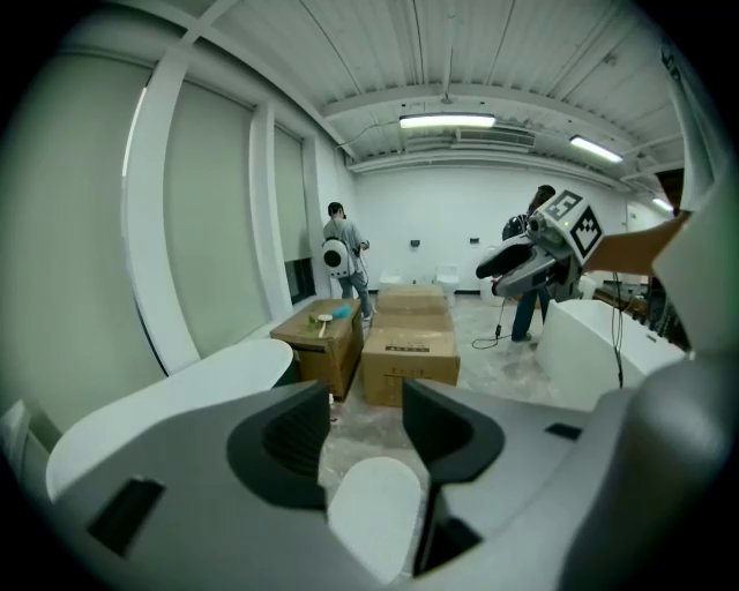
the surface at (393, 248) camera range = 332.2 centimeters
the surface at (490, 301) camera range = 271.7 centimeters
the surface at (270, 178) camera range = 120.4 centimeters
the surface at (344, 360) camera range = 109.4 centimeters
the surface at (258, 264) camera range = 138.5 centimeters
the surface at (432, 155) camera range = 230.2 centimeters
